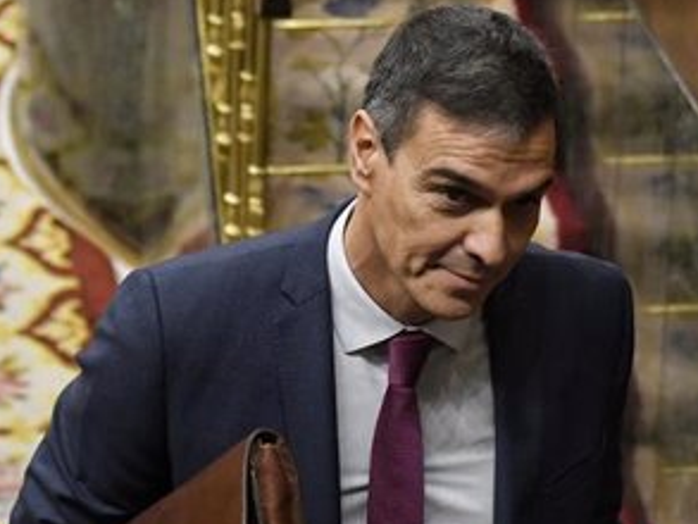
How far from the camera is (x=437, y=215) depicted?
3357 millimetres

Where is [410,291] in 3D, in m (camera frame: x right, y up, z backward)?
(0.06, -0.03, -3.44)

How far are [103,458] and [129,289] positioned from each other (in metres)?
0.19

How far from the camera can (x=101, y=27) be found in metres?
8.19

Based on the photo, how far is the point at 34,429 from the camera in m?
7.23

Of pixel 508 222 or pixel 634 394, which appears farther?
pixel 634 394

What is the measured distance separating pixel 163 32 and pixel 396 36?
14.4 feet

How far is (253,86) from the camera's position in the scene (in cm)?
643

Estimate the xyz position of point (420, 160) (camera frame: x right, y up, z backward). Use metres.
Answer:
(0.07, 0.10, -3.35)

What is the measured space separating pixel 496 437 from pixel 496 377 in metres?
0.06

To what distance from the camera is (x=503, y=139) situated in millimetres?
3326

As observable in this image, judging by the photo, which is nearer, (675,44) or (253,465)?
(253,465)

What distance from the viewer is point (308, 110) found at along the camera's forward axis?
6602 millimetres

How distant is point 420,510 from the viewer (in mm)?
3523

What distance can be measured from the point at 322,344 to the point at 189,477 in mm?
202

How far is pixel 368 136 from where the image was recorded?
3.43 metres

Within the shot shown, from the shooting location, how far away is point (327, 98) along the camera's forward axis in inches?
259

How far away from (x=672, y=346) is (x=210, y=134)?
138 cm

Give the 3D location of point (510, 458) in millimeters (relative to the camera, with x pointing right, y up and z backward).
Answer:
(174, -211, -3542)

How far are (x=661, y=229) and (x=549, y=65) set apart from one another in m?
2.70

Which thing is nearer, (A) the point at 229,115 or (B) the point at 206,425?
(B) the point at 206,425
